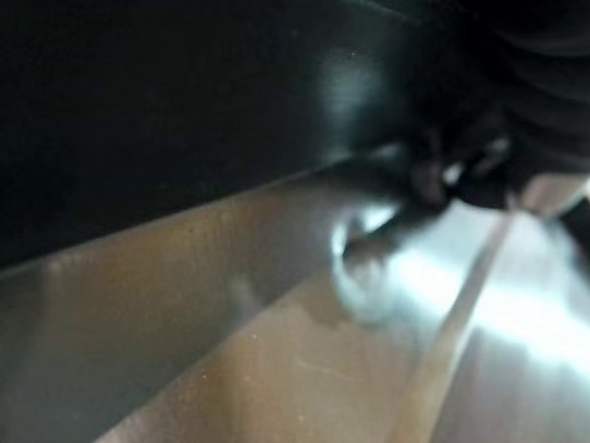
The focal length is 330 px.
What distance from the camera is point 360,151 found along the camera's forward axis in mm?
86

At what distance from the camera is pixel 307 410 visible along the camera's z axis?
0.196ft

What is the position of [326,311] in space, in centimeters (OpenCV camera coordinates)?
(0.7, 2.0, 7.1)

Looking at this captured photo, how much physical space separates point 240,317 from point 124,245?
23mm

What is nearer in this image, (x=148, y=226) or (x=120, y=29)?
(x=120, y=29)

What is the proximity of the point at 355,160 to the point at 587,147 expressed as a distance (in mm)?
52

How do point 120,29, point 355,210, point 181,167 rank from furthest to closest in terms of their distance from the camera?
1. point 355,210
2. point 181,167
3. point 120,29

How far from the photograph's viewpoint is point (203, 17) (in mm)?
39

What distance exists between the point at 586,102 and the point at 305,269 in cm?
6.2

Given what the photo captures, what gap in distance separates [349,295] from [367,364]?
1.5cm

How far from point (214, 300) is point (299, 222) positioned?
0.026 meters

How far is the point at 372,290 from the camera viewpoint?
8.0cm

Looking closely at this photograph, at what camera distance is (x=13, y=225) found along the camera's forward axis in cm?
4.8

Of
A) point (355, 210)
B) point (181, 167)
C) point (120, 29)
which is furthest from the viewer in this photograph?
point (355, 210)

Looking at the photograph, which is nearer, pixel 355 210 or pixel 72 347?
pixel 72 347

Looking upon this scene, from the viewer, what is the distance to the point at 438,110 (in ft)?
0.279

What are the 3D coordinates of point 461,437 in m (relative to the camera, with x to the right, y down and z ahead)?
(0.040, 0.052, 0.074)

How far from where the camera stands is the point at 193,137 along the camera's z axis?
0.053 metres

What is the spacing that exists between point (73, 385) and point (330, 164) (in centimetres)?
6.7

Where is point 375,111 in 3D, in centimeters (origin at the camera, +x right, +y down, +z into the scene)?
(1.8, -2.4, 7.2)

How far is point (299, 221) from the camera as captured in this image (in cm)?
7.7

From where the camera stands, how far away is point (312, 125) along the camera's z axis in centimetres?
6.6

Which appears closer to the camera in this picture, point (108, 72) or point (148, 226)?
point (108, 72)
